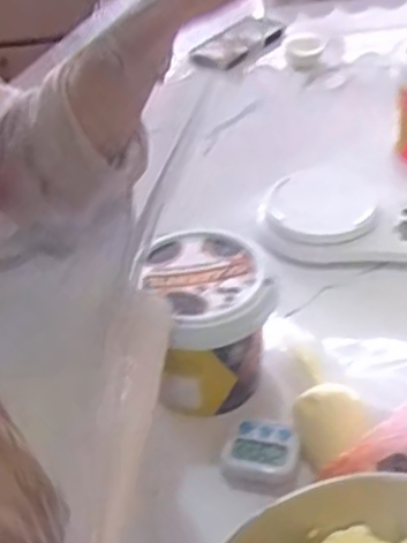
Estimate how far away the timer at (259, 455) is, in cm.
64.7
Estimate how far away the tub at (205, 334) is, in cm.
66.9
